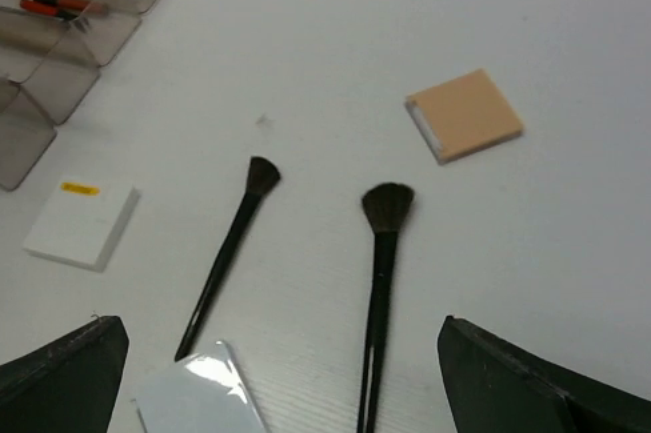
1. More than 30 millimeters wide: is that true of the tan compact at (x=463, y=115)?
Yes.
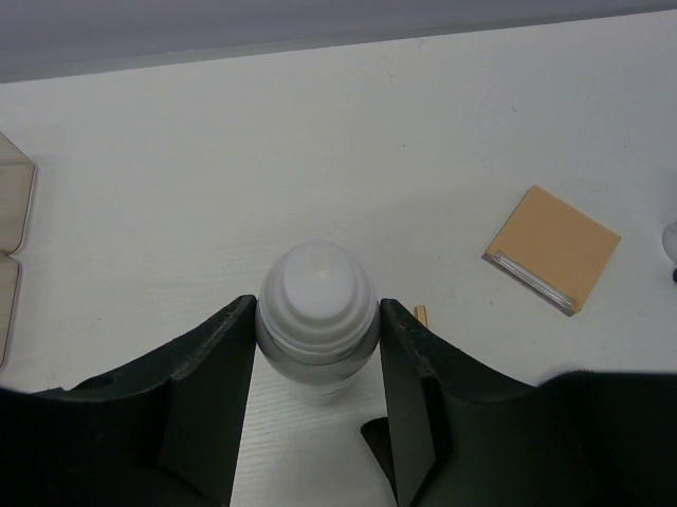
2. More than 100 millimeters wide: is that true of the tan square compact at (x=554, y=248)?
No.
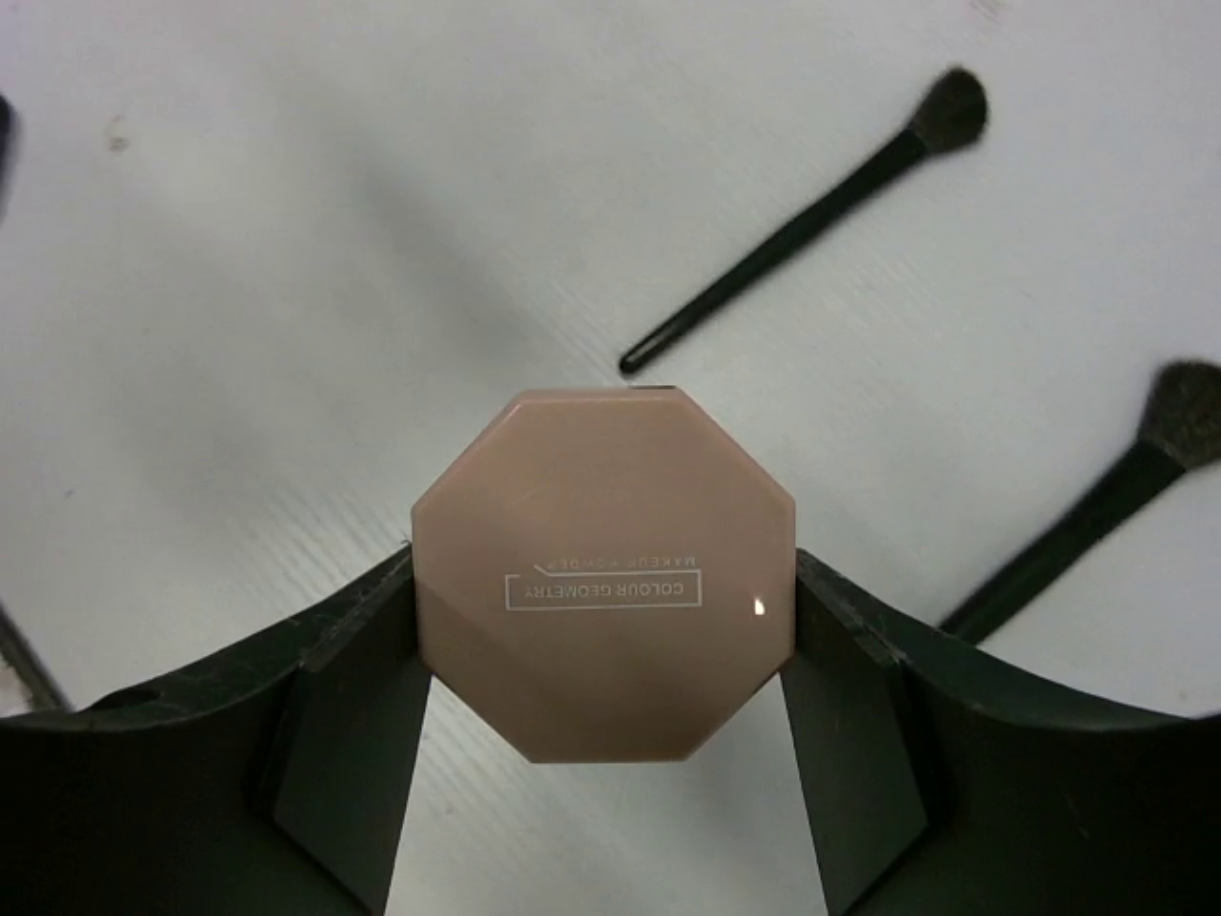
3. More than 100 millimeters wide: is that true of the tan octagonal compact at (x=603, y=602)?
No.
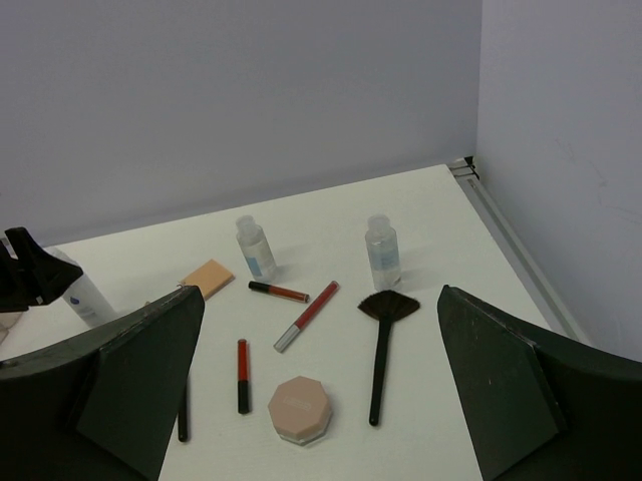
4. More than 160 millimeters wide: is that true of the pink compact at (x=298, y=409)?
No.
